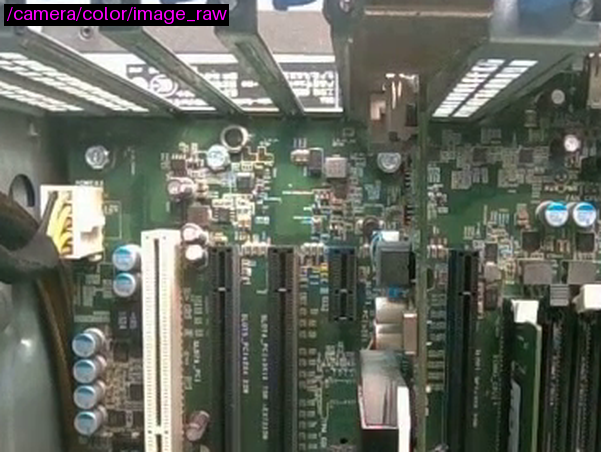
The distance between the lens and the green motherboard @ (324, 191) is 0.22 m.
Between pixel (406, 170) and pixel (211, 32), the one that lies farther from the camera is pixel (406, 170).
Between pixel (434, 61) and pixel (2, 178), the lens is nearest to pixel (434, 61).
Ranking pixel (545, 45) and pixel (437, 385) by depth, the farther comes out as pixel (437, 385).
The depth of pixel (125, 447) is 0.23 m.
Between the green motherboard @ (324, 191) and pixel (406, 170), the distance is 0.03 m.
